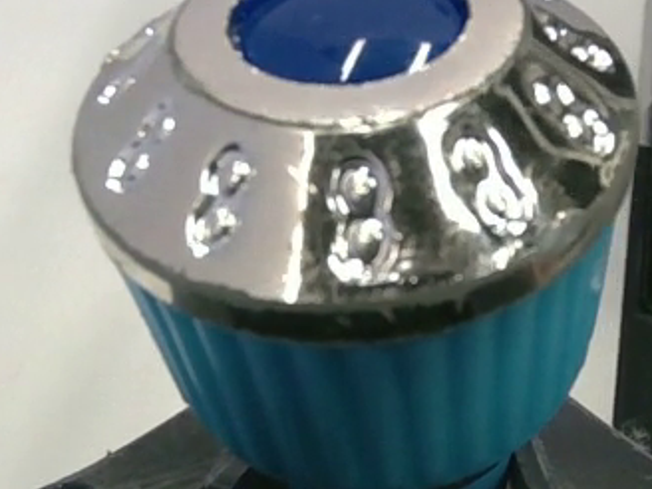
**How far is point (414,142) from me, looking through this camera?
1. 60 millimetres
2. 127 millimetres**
1. 60 millimetres

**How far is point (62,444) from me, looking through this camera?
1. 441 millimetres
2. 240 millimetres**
1. 441 millimetres

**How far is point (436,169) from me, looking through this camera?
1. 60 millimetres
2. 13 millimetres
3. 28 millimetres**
1. 60 millimetres

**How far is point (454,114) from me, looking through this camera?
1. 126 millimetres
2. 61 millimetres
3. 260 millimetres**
2. 61 millimetres

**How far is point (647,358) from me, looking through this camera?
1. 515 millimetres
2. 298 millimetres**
1. 515 millimetres

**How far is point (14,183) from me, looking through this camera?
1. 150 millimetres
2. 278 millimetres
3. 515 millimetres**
3. 515 millimetres

